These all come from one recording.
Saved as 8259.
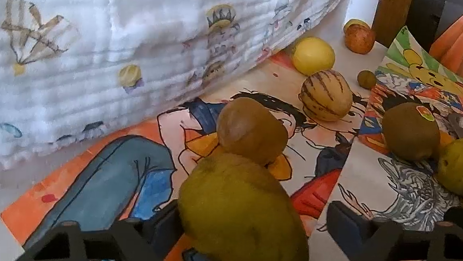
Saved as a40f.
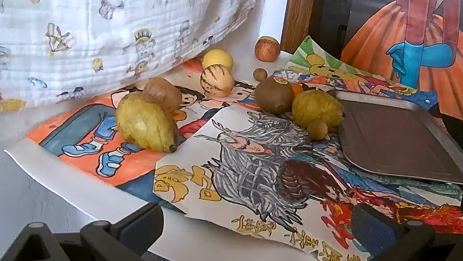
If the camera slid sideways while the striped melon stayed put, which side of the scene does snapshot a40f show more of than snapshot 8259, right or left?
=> right
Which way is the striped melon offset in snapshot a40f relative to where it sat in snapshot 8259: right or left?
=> left
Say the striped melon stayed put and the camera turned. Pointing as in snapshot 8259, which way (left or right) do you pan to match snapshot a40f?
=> right
